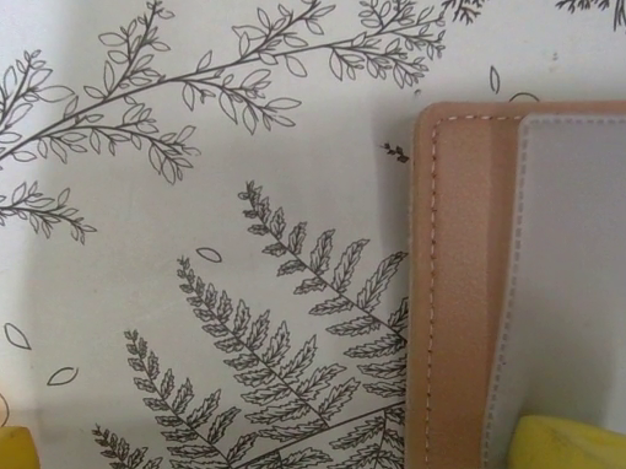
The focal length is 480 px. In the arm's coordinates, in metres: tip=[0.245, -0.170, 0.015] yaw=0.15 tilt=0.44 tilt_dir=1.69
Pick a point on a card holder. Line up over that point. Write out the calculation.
Card holder: at (465, 150)
Going straight down, the gripper lands at: (273, 439)
Gap right in the image ≈ 0.037 m
Gap up in the image ≈ 0.056 m
Image right, in the arm's axes = (cos(yaw), sin(yaw)) = (cos(0.15), sin(0.15)) = (0.989, 0.149)
Image up, in the arm's axes = (-sin(yaw), cos(yaw)) = (-0.149, 0.989)
Move = gap right × image right + gap up × image up = 0.037 × (0.989, 0.149) + 0.056 × (-0.149, 0.989) = (0.028, 0.061) m
Target = tip + move = (0.245, -0.170) + (0.028, 0.061) = (0.273, -0.109) m
Distance to move = √(0.028² + 0.061²) = 0.067 m
Lined up before moving (within 0.02 m)? 0.067 ≥ 0.02, so no
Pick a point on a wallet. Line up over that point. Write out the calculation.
Wallet: at (532, 193)
Going straight down, the gripper lands at: (273, 439)
Gap right in the image ≈ 0.050 m
Gap up in the image ≈ 0.048 m
Image right, in the arm's axes = (cos(yaw), sin(yaw)) = (cos(0.15), sin(0.15)) = (0.989, 0.149)
Image up, in the arm's axes = (-sin(yaw), cos(yaw)) = (-0.149, 0.989)
Move = gap right × image right + gap up × image up = 0.050 × (0.989, 0.149) + 0.048 × (-0.149, 0.989) = (0.042, 0.055) m
Target = tip + move = (0.245, -0.170) + (0.042, 0.055) = (0.287, -0.115) m
Distance to move = √(0.042² + 0.055²) = 0.069 m
Lined up before moving (within 0.02 m)? 0.069 ≥ 0.02, so no
